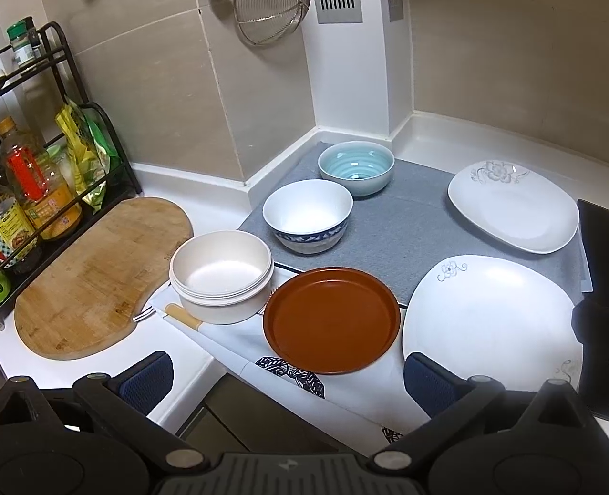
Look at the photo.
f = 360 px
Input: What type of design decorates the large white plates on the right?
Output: Floral
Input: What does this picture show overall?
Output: A robot gripper faces a kitchen counter set with bowls, plates, a cutting board and a rack of bottles.
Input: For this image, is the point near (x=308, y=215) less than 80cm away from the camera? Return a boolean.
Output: True
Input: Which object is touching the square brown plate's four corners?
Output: None; the brown plate is round.
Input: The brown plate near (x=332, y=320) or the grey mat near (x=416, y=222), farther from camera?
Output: The grey mat.
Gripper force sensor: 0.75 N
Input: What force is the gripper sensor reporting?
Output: The gripper sensor is reporting 0.75 N.
